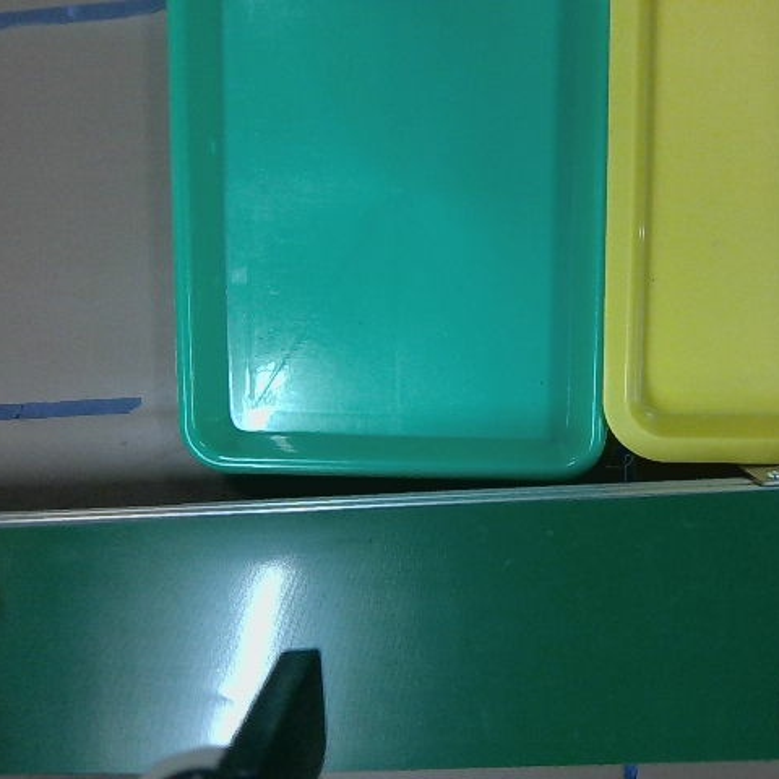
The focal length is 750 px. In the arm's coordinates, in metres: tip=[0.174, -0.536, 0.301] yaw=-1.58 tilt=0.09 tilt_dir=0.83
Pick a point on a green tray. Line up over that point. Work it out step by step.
Green tray: pixel (388, 161)
Going straight down, the gripper lands at: (545, 463)
Error right in the image ≈ -0.090 m
Error up in the image ≈ 0.179 m
Image right, in the arm's axes = (cos(yaw), sin(yaw)) = (cos(-1.58), sin(-1.58)) = (-0.009, -1.000)
Image up, in the arm's axes = (-sin(yaw), cos(yaw)) = (1.000, -0.009)
Move = error right * image right + error up * image up = -0.090 * (-0.009, -1.000) + 0.179 * (1.000, -0.009) = (0.180, 0.088) m
Goal = tip + move = (0.174, -0.536) + (0.180, 0.088) = (0.354, -0.448) m
Length of the move = sqrt(0.180^2 + 0.088^2) = 0.200 m
Already lined up (within 0.02 m)? 0.200 >= 0.02, so no
